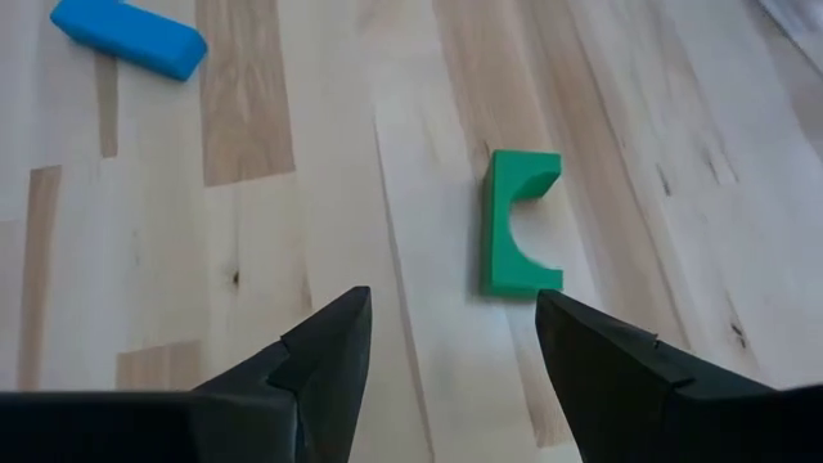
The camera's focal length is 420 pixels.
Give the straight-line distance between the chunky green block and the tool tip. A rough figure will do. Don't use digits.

Nine centimetres

